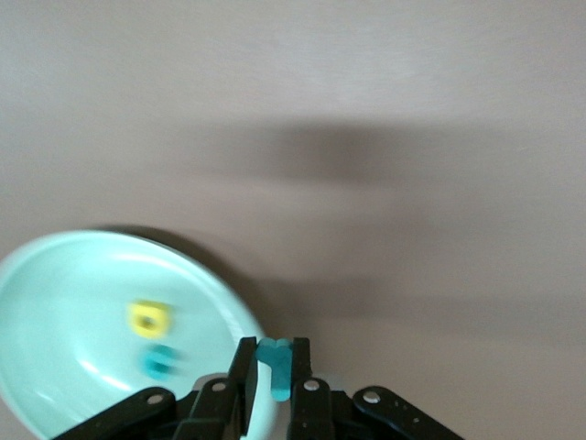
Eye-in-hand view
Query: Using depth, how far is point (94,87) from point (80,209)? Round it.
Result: About 0.08 m apart.
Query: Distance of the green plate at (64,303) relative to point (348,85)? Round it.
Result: Close to 0.23 m.
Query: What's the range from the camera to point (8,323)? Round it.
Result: Approximately 0.24 m.
